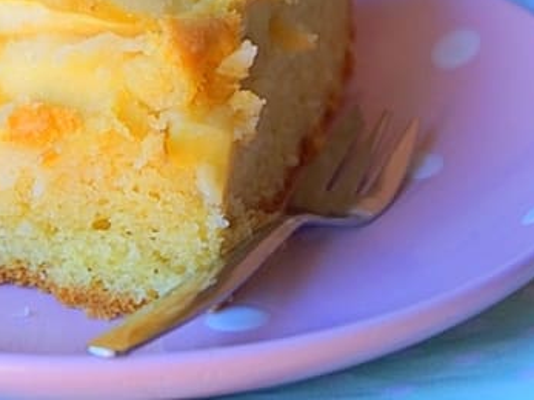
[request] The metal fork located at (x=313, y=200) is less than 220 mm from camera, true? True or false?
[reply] false
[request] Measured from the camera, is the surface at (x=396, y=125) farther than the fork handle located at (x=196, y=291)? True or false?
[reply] true
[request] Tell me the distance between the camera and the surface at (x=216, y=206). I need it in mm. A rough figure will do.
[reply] around 358 mm
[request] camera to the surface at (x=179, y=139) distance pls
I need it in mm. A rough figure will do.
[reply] around 356 mm
